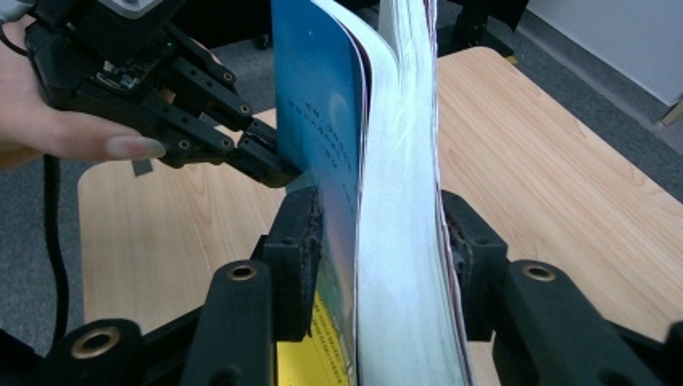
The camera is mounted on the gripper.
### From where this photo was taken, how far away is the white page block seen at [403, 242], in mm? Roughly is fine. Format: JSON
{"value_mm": 79}

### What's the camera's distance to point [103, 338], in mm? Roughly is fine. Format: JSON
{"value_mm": 56}

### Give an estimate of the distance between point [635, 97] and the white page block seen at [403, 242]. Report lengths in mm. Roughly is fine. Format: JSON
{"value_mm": 1689}

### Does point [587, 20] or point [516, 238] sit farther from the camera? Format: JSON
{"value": "point [587, 20]"}

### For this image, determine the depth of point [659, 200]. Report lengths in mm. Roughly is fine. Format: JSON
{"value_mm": 380}

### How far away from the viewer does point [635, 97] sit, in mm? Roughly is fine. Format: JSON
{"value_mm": 1308}

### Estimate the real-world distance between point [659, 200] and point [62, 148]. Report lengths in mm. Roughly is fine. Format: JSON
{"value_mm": 528}

